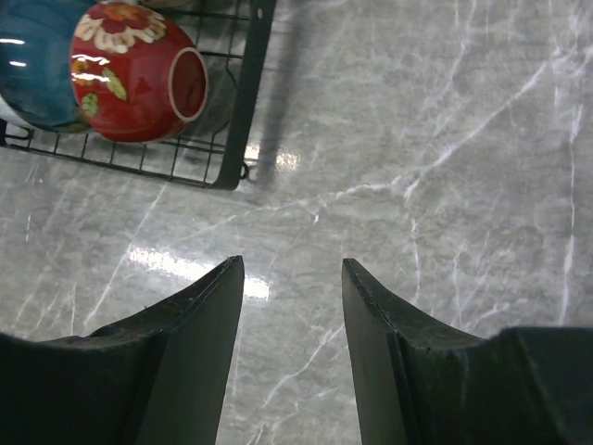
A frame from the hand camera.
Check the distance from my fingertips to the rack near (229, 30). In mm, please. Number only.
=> 308
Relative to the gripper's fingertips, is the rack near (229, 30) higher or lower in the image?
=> higher
